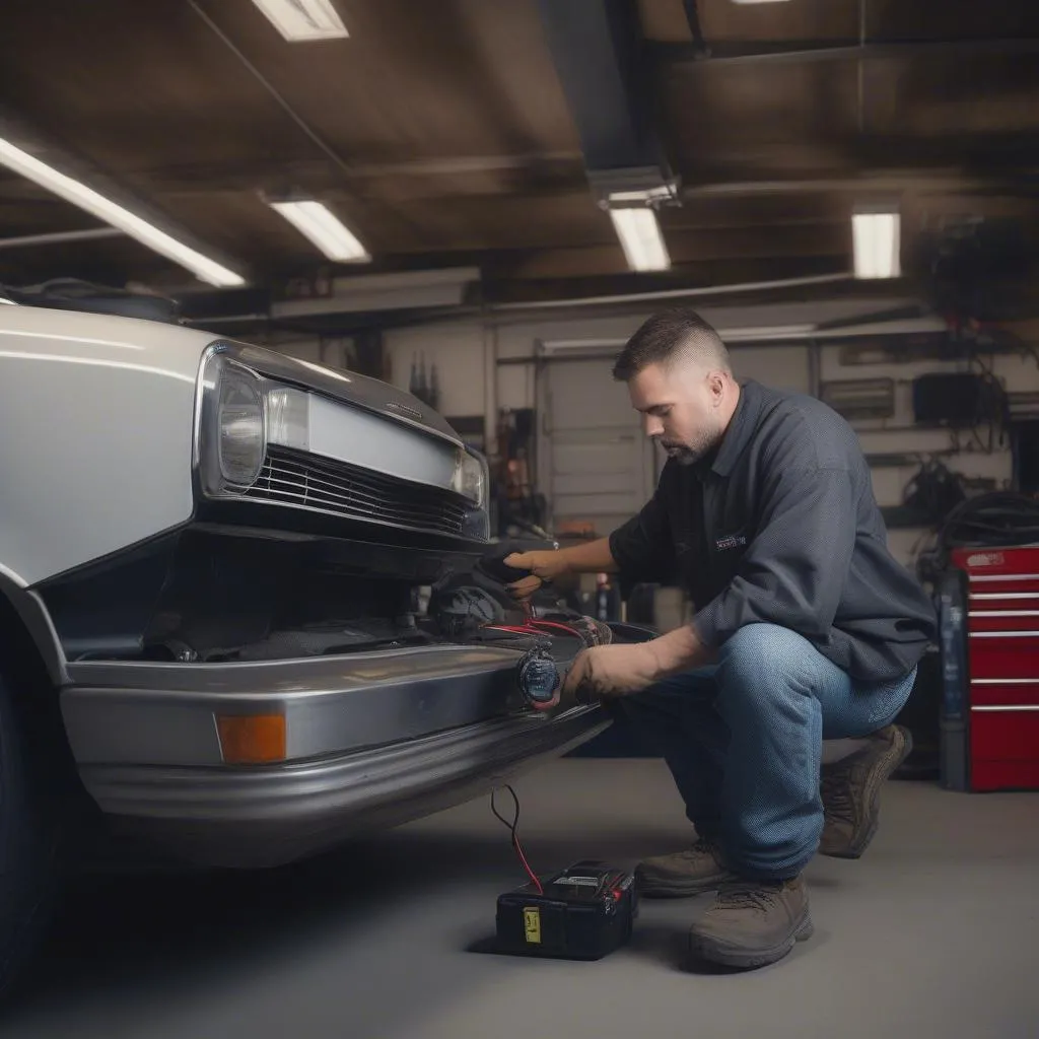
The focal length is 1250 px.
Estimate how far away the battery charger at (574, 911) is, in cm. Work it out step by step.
Edge pixels: (495, 911), (637, 911)
Physical span: about 23.4 cm
Span in the image = 637 - 495 = 142 px
Depth = focal length * physical span / span in the image = 1250 * 23.4 / 142 = 206.0 cm
